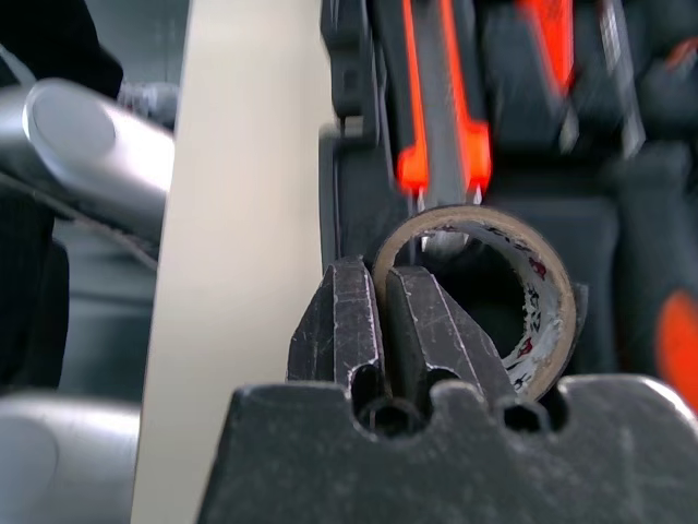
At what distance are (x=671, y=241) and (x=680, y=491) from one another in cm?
8.9

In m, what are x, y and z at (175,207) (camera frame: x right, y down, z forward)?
(-0.062, -0.019, 0.157)

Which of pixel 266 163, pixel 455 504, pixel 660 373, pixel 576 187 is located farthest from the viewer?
pixel 266 163

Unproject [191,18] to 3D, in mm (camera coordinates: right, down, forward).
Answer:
(-64, -101, 178)

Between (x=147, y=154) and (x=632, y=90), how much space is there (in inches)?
12.13

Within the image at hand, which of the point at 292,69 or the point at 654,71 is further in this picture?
the point at 292,69

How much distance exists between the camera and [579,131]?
0.13 meters

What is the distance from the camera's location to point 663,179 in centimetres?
11.7

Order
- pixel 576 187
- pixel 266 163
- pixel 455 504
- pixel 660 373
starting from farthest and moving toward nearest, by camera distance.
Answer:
1. pixel 266 163
2. pixel 576 187
3. pixel 660 373
4. pixel 455 504

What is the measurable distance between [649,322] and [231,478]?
0.11 m

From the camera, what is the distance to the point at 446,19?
14.5cm

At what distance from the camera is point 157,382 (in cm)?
14.0

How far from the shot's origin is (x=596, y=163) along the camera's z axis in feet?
0.43

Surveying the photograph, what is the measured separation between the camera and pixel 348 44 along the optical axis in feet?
0.48

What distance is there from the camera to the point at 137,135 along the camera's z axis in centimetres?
32.9

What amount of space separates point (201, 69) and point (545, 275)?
150 millimetres

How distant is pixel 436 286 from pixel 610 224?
0.07 metres

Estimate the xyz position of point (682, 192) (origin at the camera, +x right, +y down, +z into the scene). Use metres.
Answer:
(0.092, -0.018, 0.116)

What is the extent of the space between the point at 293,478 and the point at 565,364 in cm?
7.1

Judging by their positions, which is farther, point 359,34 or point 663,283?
point 359,34

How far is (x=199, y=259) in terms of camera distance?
0.15 metres

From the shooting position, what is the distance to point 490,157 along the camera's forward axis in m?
0.13
